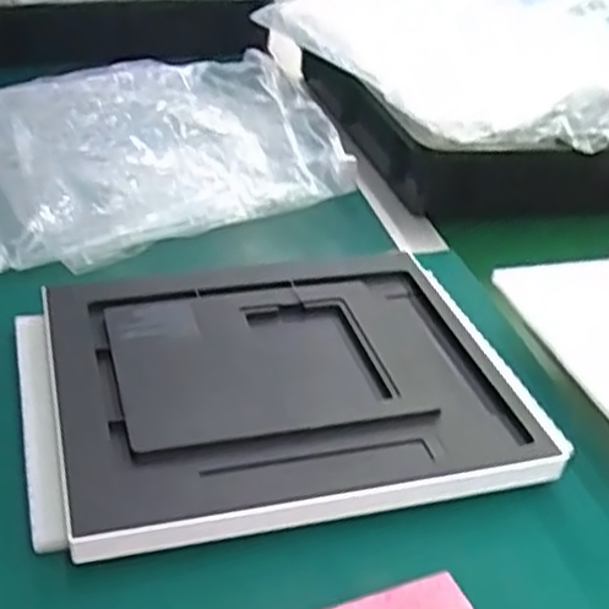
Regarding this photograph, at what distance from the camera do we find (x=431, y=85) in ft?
3.917

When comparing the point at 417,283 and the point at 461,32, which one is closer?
the point at 417,283

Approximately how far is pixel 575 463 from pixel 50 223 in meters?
0.466

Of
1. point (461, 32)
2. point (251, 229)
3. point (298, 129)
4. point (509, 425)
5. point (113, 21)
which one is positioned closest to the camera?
point (509, 425)

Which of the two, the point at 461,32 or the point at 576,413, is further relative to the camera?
the point at 461,32

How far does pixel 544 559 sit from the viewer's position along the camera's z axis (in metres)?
0.499

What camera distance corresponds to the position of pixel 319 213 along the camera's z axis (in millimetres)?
771

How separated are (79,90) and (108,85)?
33 millimetres

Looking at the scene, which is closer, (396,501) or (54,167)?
(396,501)

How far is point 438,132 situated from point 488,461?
38.8 cm

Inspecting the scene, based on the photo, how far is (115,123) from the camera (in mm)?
868

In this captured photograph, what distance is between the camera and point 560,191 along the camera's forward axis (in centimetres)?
83.1

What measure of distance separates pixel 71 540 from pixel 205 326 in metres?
0.200

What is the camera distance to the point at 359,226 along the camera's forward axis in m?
0.794

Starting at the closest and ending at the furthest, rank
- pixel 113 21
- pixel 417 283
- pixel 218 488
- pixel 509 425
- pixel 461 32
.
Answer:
1. pixel 218 488
2. pixel 509 425
3. pixel 417 283
4. pixel 113 21
5. pixel 461 32

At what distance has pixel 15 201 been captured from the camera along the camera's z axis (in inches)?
29.61

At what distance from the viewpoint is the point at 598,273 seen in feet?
2.058

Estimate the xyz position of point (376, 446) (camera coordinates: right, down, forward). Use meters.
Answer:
(0.045, 0.090, 0.508)

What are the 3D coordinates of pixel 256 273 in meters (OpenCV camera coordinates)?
(-0.038, -0.024, 0.632)

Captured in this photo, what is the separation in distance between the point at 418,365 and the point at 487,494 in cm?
10.6

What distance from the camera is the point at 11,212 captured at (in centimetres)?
72.4

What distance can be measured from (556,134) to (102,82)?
497 mm

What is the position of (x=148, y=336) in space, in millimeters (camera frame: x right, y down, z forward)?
(-110, 22, 564)
